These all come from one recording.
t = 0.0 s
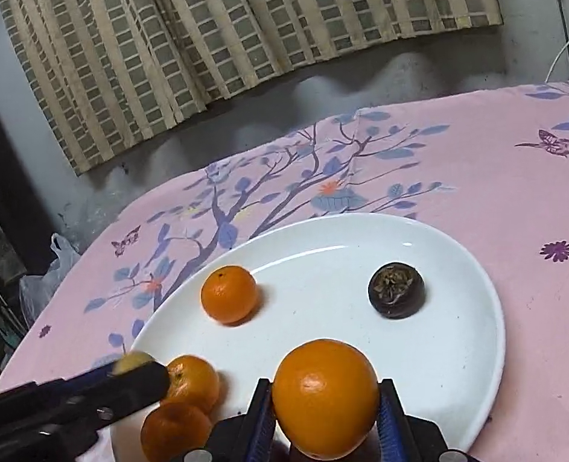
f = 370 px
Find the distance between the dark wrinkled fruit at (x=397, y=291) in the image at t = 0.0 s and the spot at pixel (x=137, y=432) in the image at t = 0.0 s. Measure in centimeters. 19.2 centimetres
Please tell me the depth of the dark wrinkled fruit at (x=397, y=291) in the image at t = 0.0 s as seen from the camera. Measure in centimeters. 22.0 centimetres
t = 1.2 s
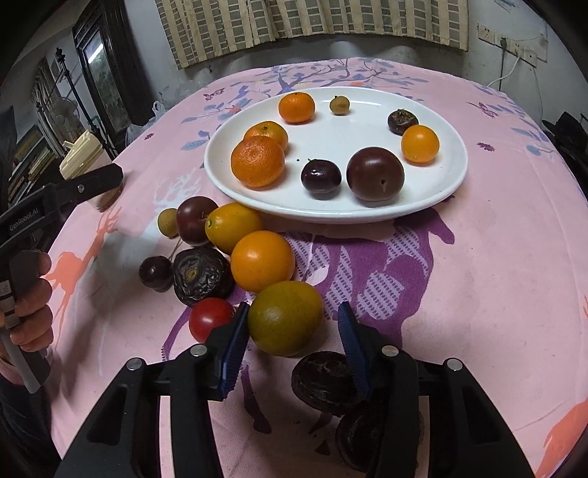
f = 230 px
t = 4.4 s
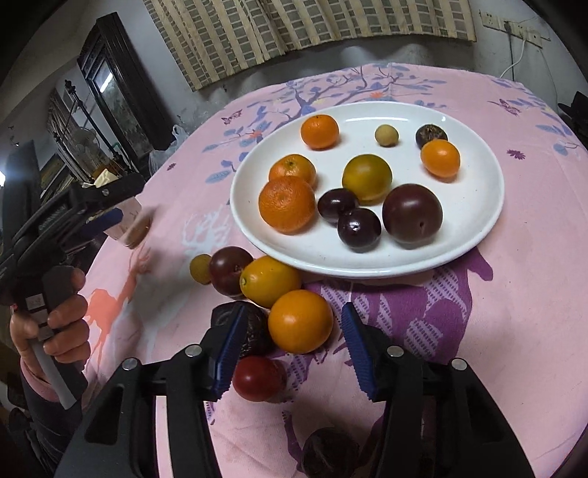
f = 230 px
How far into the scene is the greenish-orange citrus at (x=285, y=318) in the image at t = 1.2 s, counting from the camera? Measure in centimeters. 10.0 centimetres
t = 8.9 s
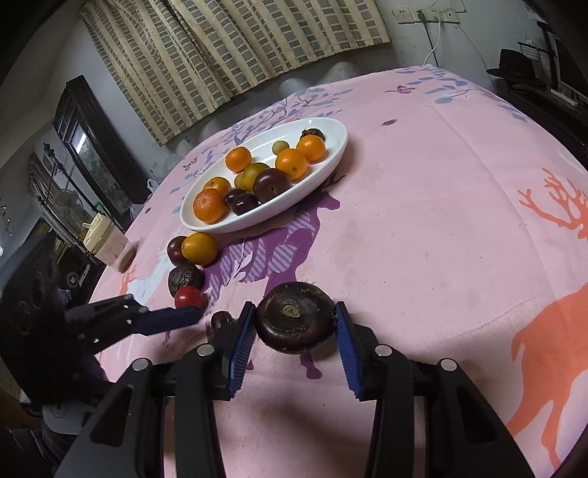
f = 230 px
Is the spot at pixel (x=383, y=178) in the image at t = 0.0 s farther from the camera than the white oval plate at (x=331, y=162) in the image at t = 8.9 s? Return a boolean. true
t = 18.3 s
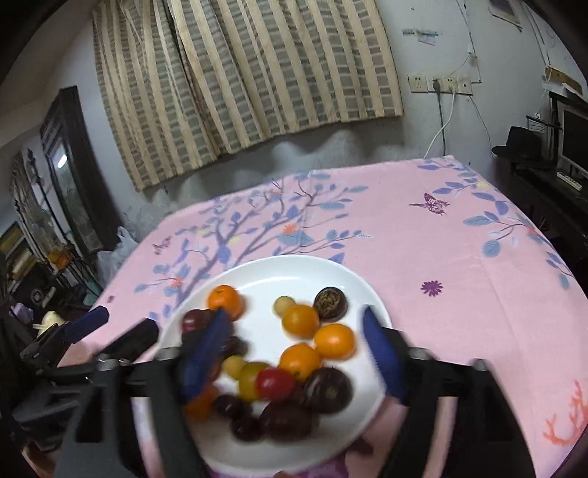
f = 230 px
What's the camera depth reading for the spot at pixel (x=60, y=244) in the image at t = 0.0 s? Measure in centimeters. 119.3 centimetres
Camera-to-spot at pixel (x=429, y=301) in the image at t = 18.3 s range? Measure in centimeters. 21.0 centimetres
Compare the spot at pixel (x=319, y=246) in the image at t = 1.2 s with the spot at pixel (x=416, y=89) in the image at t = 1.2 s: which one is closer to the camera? the spot at pixel (x=319, y=246) in the image at t = 1.2 s
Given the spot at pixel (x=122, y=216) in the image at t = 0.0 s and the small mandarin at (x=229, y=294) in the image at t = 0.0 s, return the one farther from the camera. the spot at pixel (x=122, y=216) in the image at t = 0.0 s
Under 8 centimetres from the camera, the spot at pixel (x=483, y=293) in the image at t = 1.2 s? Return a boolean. false
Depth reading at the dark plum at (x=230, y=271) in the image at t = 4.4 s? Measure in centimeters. 15.7 centimetres
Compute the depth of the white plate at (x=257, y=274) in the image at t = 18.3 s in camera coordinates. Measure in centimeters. 30.1 centimetres
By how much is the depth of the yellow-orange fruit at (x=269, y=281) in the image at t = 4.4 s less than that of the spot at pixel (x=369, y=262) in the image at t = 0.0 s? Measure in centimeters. 13.4 centimetres
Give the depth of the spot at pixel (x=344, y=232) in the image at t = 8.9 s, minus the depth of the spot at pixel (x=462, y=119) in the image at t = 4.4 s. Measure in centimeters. -3.1 centimetres
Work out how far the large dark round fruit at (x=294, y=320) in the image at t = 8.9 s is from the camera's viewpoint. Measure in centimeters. 10.9 centimetres
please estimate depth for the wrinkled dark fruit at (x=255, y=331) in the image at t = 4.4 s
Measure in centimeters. 13.4 centimetres
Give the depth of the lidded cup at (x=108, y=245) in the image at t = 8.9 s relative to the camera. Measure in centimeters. 33.5 centimetres
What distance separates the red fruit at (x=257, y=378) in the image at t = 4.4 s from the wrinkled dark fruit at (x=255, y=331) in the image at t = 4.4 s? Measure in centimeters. 3.1 centimetres
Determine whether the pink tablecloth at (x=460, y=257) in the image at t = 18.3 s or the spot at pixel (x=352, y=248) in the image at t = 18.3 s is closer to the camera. the pink tablecloth at (x=460, y=257) in the image at t = 18.3 s
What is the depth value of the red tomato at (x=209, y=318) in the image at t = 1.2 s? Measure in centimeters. 11.3 centimetres
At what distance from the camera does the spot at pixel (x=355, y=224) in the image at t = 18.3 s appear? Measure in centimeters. 36.4 centimetres
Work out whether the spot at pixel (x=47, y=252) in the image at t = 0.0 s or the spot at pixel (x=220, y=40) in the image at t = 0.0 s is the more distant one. the spot at pixel (x=47, y=252) in the image at t = 0.0 s
